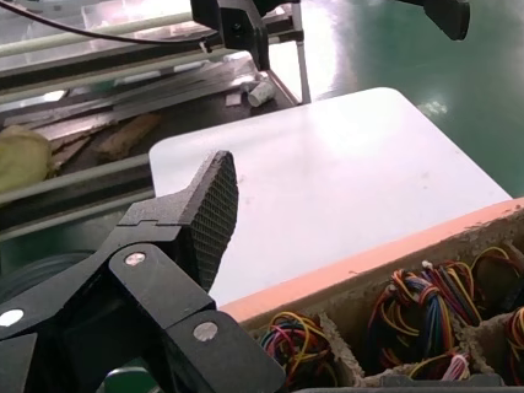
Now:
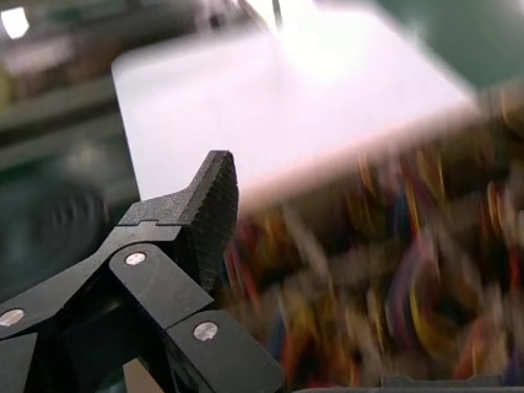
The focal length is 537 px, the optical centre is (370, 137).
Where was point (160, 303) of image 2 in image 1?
on the gripper
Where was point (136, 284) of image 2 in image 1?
on the gripper
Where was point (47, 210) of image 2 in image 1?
hidden
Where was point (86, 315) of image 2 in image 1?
on the gripper
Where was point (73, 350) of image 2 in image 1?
on the gripper
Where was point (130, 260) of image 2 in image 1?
on the gripper
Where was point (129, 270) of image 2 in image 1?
on the gripper
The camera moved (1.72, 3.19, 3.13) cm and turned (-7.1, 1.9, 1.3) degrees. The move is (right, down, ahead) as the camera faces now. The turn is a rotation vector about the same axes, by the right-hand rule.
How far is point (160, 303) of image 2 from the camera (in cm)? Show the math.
In image 1: it moves with the camera, so can't triangulate
Depth by eye: about 8.7 cm
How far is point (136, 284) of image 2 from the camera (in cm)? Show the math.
In image 1: it moves with the camera, so can't triangulate
Depth by eye: about 9.2 cm
